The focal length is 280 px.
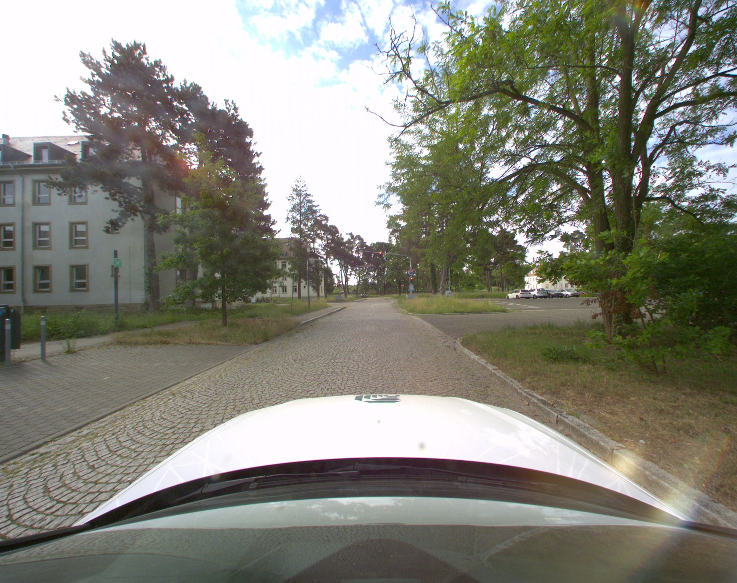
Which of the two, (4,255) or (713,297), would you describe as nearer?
(713,297)

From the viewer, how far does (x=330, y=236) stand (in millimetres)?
55528

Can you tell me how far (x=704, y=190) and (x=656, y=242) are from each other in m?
3.52

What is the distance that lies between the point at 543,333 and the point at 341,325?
807 cm

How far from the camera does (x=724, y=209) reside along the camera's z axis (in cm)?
652

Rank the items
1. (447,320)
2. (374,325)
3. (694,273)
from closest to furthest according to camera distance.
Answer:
(694,273)
(374,325)
(447,320)

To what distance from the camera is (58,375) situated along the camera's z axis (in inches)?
231

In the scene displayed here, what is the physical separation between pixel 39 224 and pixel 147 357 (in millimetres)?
26576

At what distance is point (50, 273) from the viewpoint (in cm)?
2212

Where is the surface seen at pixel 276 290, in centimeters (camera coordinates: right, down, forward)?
(-2778, 15, 7895)

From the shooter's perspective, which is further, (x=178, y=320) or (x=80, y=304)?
(x=80, y=304)

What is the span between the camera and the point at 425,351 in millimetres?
7174

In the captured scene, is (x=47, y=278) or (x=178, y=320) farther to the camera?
(x=47, y=278)

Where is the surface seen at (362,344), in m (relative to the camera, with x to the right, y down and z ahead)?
(-0.34, 1.58, 8.11)

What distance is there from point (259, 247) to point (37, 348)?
24.4 feet

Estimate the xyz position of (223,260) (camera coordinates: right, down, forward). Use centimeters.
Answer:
(-599, -114, 1104)

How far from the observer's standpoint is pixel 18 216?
22.3m

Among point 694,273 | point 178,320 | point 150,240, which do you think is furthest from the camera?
point 150,240

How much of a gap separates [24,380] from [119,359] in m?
1.67

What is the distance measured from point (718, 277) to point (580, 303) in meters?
2.94

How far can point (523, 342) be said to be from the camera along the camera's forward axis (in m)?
6.43

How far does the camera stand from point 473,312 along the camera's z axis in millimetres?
18519

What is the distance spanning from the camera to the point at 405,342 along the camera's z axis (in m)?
8.49
